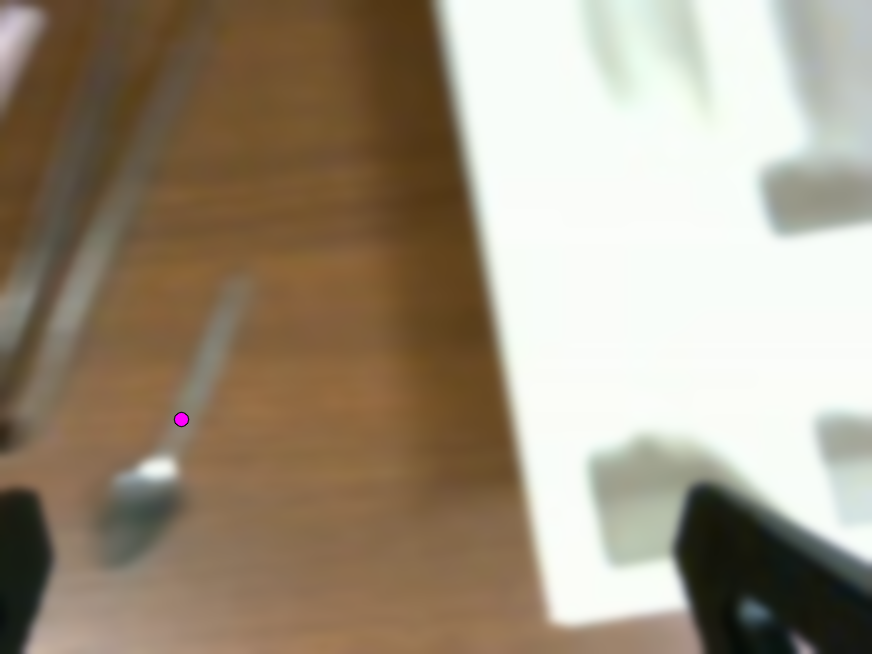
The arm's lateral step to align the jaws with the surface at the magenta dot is 79 millimetres to the left.
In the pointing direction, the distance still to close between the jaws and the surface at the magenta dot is 159 millimetres.
